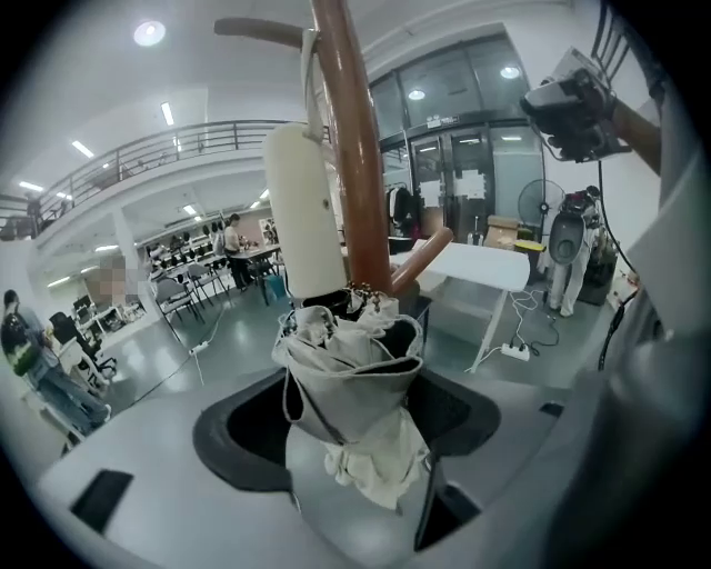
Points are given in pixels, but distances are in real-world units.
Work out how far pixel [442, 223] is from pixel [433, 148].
Around 1.57 m

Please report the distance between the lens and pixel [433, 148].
Around 2.58 m

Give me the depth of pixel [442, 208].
Around 3.02 m

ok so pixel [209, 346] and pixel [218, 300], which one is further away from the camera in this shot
Pixel [218, 300]

